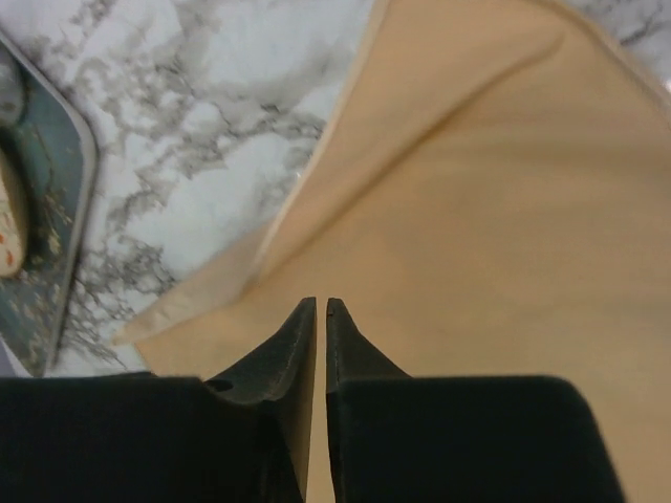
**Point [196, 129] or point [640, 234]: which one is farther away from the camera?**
Point [196, 129]

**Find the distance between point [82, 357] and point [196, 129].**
0.397 metres

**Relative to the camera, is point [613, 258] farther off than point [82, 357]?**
No

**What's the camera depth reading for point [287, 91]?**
0.269 metres

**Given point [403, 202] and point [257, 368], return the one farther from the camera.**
Point [403, 202]

